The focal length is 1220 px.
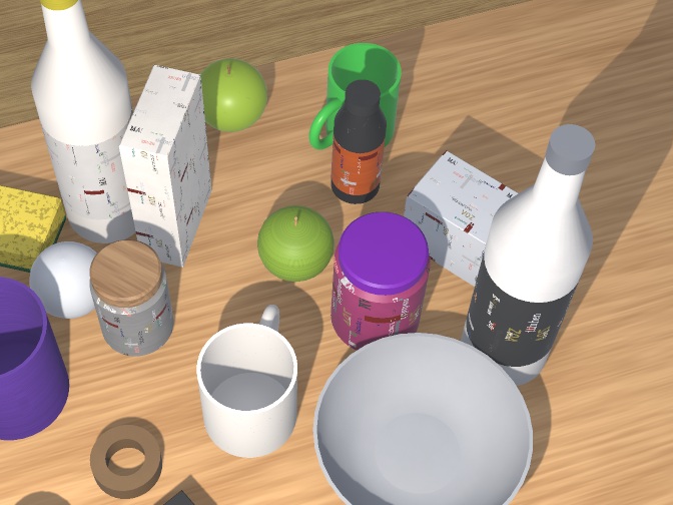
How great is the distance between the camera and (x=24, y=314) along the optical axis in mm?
1001

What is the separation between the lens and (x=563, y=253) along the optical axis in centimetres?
88.0

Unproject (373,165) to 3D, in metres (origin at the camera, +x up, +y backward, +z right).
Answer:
(0.078, -1.096, 0.033)

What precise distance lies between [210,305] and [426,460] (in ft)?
0.772

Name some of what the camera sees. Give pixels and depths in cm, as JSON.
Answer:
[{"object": "bottle", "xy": [533, 262], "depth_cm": 88.4}, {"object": "bowl", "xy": [422, 425], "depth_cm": 102.4}]

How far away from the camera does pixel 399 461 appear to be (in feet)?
3.303

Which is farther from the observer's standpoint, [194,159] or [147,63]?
[147,63]

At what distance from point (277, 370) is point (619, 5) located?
562 mm

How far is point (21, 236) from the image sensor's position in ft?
3.519

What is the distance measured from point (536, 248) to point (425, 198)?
0.650 ft

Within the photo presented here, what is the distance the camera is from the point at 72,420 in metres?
1.020

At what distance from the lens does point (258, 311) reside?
1.080m

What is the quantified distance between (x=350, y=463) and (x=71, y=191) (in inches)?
13.08

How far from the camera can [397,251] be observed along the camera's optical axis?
978mm

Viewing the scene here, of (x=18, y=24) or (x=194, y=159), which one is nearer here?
(x=194, y=159)

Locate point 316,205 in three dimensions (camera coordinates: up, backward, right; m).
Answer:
(0.044, -1.140, -0.018)

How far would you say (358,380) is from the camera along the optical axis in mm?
1018
